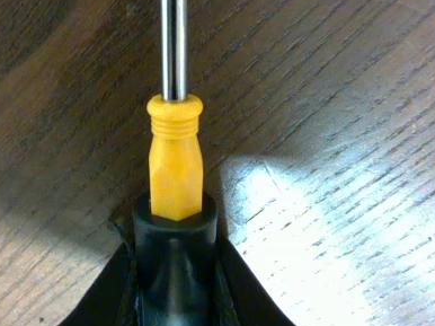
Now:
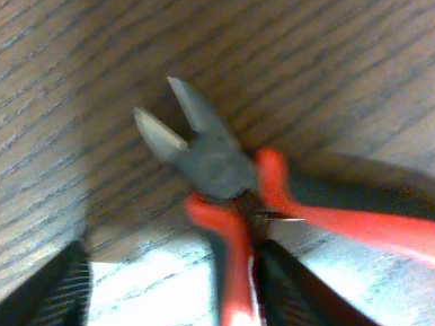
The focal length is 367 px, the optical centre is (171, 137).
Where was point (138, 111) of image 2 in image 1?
out of view
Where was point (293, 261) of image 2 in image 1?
on the gripper
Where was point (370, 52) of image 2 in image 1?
out of view
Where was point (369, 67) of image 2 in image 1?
out of view
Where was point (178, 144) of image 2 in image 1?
out of view
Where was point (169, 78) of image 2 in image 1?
out of view
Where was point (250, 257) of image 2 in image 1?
moved
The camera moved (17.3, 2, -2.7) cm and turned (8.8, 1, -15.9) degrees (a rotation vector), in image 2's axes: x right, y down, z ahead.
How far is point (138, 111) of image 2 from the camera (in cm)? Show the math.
In image 1: out of view, so can't triangulate
Depth by eye ≈ 9.1 cm
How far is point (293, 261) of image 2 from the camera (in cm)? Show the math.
In image 1: it moves with the camera, so can't triangulate
Depth by eye ≈ 8.2 cm
